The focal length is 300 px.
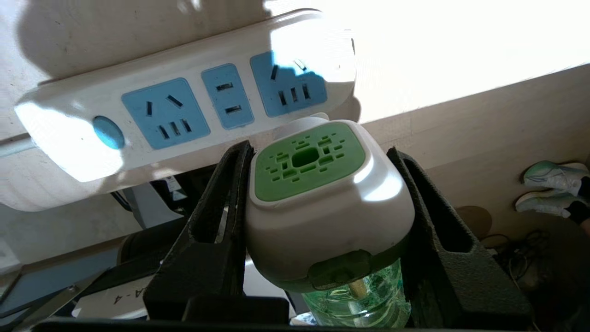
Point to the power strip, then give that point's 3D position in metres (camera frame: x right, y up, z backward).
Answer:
(184, 106), at (-0.061, 0.033, -0.160)

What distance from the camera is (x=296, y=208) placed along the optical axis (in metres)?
0.081

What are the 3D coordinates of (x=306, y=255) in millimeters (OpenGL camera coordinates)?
(3, -24, -80)

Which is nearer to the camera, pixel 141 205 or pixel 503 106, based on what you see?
pixel 141 205

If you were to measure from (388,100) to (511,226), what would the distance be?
170.8 centimetres

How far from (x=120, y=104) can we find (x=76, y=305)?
398mm

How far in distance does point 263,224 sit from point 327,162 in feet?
0.087

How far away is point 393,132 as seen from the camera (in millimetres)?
1103

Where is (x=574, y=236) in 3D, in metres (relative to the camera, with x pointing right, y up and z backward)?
(1.339, -0.331, -1.425)

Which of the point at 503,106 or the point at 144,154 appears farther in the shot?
the point at 503,106

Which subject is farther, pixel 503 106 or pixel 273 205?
pixel 503 106

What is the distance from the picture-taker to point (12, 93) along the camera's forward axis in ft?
0.560

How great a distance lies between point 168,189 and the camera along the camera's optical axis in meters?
0.887

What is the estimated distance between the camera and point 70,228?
118.1cm

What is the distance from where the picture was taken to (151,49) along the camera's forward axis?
16.4cm

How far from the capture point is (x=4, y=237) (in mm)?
1178

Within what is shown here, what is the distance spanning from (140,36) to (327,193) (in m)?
0.144

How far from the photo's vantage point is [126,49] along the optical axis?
0.532 ft
